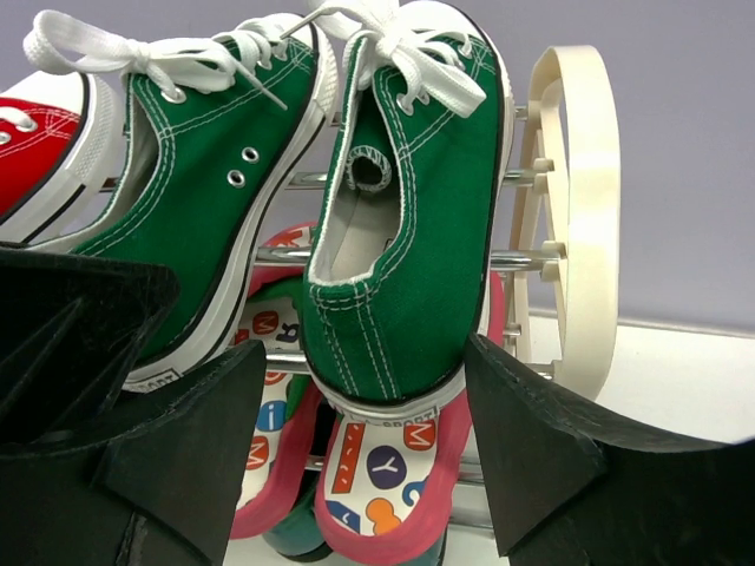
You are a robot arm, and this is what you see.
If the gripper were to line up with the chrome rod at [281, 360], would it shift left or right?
Left
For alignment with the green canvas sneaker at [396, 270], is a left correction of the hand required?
No
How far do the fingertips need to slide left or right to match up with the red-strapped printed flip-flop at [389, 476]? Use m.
0.01 meters right
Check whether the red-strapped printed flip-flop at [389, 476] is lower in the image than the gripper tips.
Yes
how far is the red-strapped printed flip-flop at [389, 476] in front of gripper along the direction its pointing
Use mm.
About 9 millimeters
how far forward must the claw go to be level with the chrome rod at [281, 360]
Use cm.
About 2 centimeters
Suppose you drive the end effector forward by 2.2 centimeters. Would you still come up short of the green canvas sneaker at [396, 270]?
No
